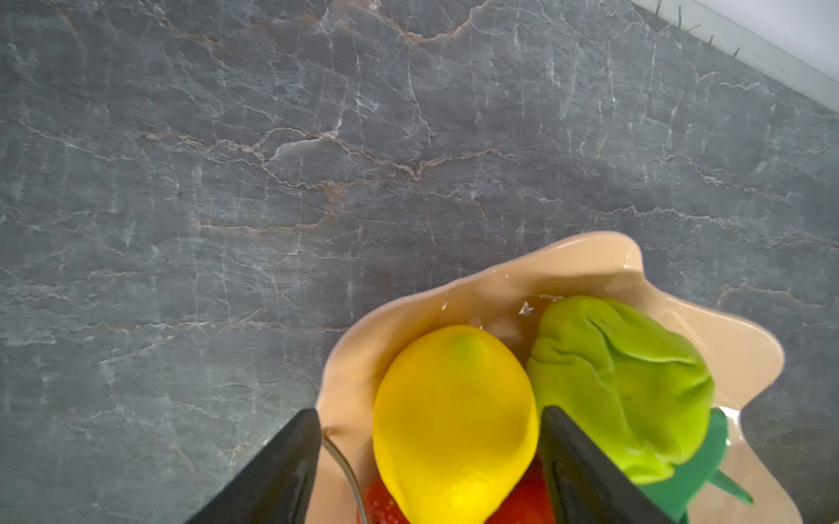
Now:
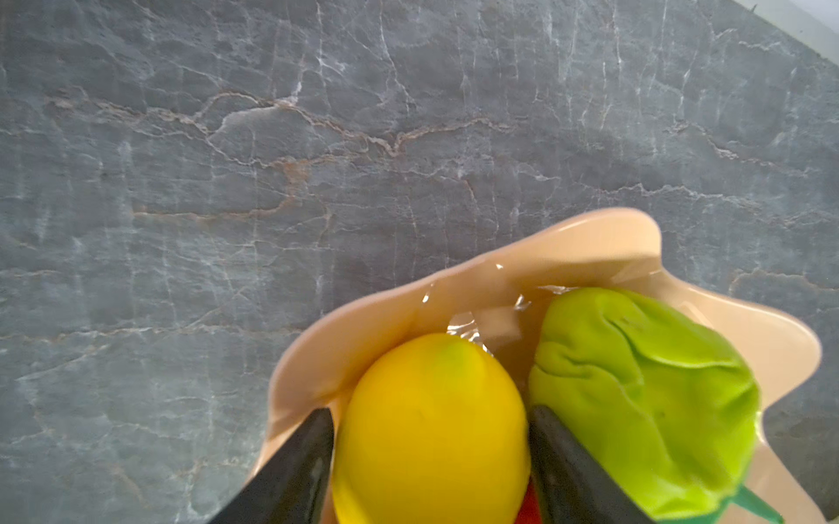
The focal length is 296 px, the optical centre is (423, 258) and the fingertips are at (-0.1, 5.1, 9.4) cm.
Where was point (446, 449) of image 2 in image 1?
[462, 419]
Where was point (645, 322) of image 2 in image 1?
[619, 324]
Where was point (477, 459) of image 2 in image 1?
[482, 427]
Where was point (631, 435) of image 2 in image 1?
[599, 408]
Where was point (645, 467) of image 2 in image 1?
[608, 433]
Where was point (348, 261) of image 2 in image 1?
[375, 269]
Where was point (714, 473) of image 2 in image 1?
[664, 441]
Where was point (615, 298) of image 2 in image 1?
[597, 303]
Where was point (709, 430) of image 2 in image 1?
[664, 410]
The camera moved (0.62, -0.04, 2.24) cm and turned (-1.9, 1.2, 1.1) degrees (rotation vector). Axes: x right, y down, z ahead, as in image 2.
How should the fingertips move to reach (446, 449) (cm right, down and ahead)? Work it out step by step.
Match in image 1: (462, 419)
Lens distortion: small
Corrected for the turn = (462, 419) rotated by (1.9, -1.2, -1.1) degrees = (458, 405)
Shift in y = 405 - 449 = -44 px
Pixels from centre = 405 - 258 = 147 px
Depth = (focal length × move down - pixels from centre × move ahead) / shift = (296 × (-0.04) - 147 × 2.24) / (-44) = (-11.84 - 329.28) / (-44) = -341.12 / (-44) = 7.8 cm
Right of the camera ≈ 0.6 cm
Down from the camera ≈ 4.7 cm
From the fingertips = (right, down, depth) - fingertips = (0.6, 4.7, 7.8) - (-0.1, 5.1, 9.4) = (0.7, -0.4, -1.6) cm
Between the fingers? maybe
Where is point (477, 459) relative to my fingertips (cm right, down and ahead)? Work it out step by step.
Match in image 1: (482, 427)
Lens distortion: small
Corrected for the turn = (482, 427) rotated by (1.9, -1.2, -1.1) degrees = (478, 413)
Shift in y = 413 - 459 = -46 px
Pixels from centre = 413 - 258 = 155 px
Depth = (focal length × move down - pixels from centre × move ahead) / shift = (296 × (-0.04) - 155 × 2.24) / (-46) = (-11.84 - 347.2) / (-46) = -359.04 / (-46) = 7.8 cm
Right of the camera ≈ 1.4 cm
Down from the camera ≈ 5.0 cm
From the fingertips = (right, down, depth) - fingertips = (1.4, 5.0, 7.8) - (-0.1, 5.1, 9.4) = (1.5, -0.1, -1.6) cm
Between the fingers? yes
